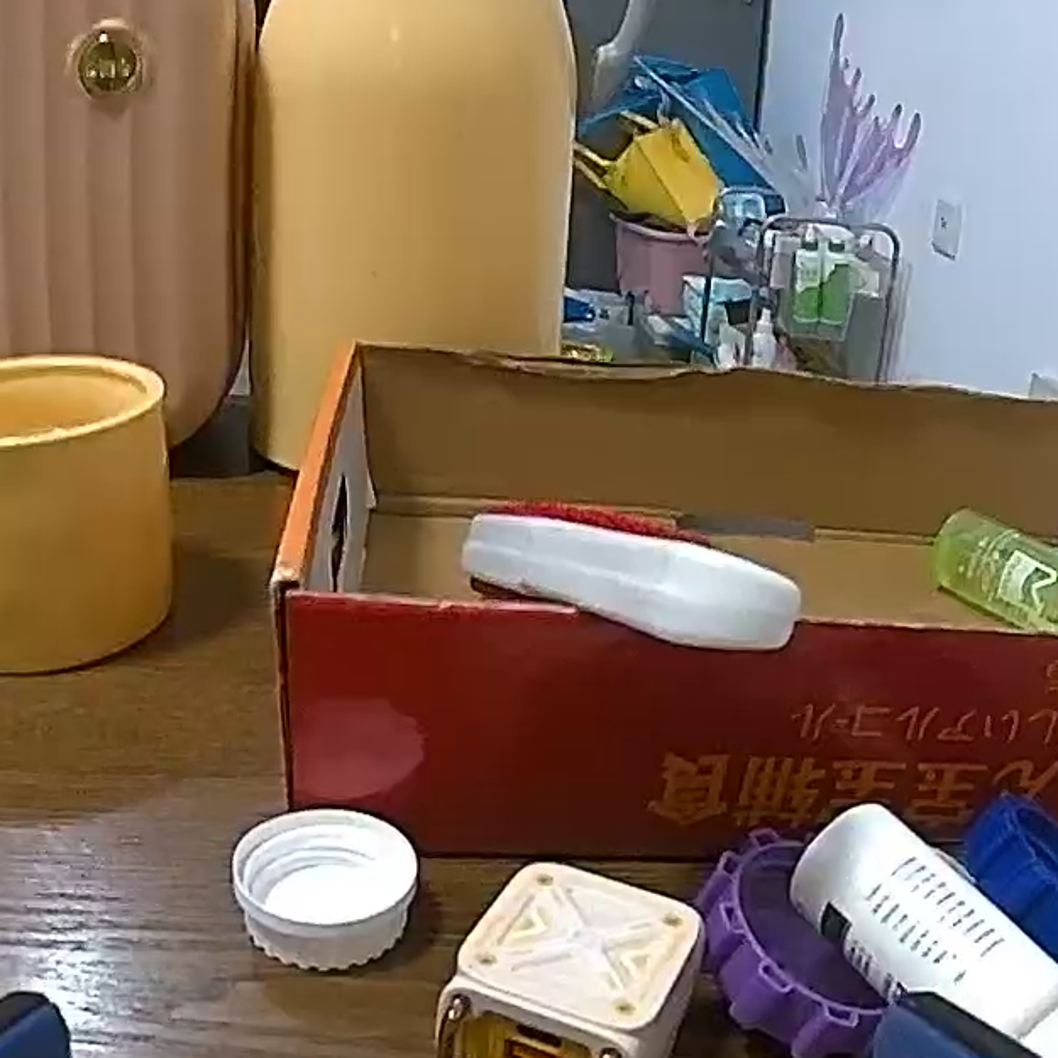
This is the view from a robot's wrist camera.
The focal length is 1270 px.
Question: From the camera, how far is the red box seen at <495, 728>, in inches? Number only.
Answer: 11.4

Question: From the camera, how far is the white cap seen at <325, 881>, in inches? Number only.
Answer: 11.2

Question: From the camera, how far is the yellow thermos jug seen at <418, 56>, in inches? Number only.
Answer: 17.8

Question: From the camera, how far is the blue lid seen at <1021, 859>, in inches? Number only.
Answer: 10.3

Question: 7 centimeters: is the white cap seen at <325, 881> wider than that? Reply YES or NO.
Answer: NO

